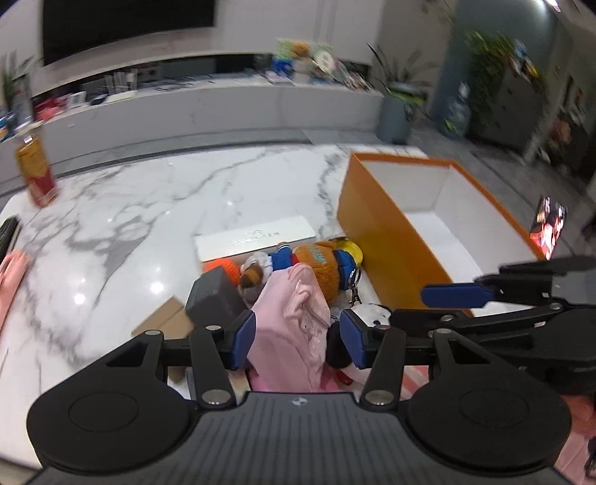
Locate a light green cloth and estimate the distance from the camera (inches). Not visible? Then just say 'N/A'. N/A
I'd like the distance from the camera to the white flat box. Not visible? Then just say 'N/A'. 14.3 inches.
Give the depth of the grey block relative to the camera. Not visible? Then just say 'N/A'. 8.1 inches.
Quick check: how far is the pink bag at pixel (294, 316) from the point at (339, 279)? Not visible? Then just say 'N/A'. 4.7 inches.
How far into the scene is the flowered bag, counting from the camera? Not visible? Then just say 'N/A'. N/A
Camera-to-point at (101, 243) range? 14.1 inches.
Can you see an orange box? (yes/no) Yes.
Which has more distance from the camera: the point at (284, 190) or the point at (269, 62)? The point at (269, 62).
